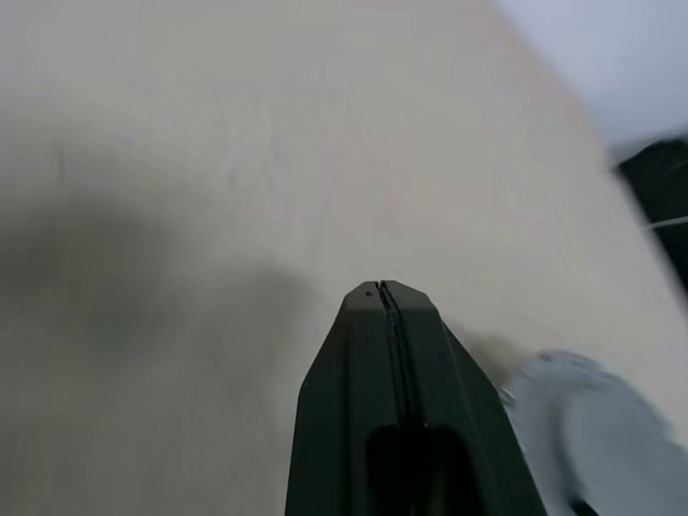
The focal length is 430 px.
depth of the point at <544, 390>
I need it in centimetres. Answer: It's roughly 14.9 centimetres from the lens.
distance camera the point at <106, 181>
I need it in centimetres. Answer: Looks like 11.9 centimetres.
Work out how far the point at <604, 385> is from the camera's viewpoint. I need it in centimetres. Answer: Looks like 16.1 centimetres.
How much distance separates the camera from the point at <303, 243> (centimetres)? Answer: Roughly 15.4 centimetres.
